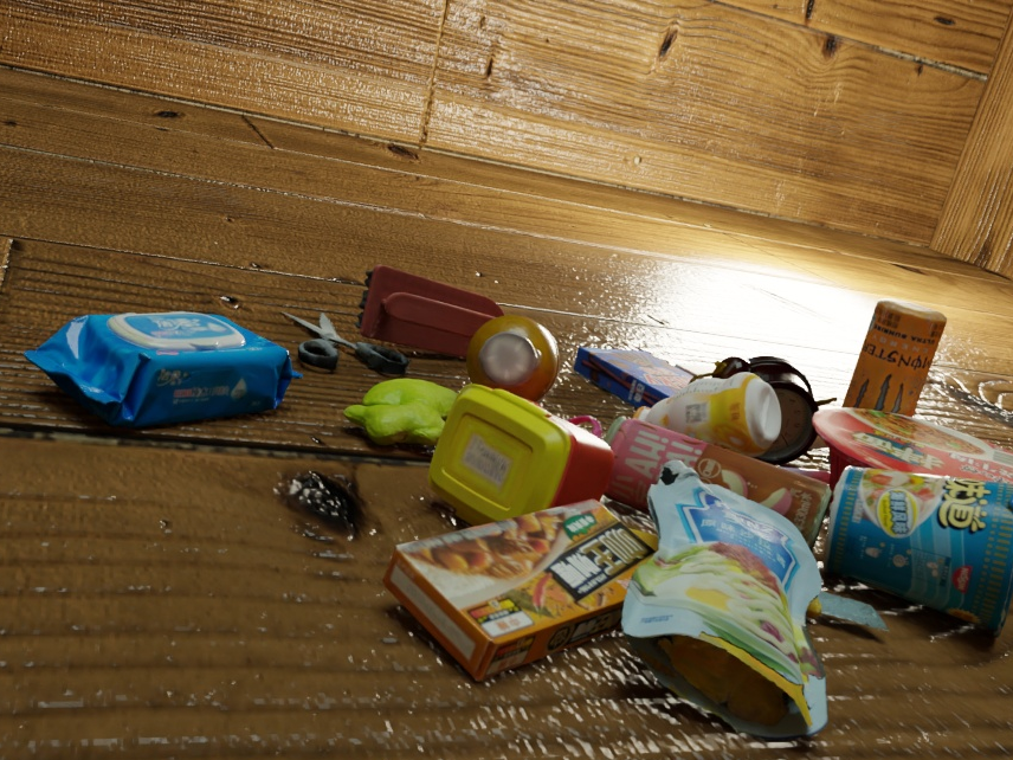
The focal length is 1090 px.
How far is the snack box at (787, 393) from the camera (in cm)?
101.0
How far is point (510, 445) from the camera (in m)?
0.615
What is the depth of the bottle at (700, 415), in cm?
81.8
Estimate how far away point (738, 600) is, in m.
0.552
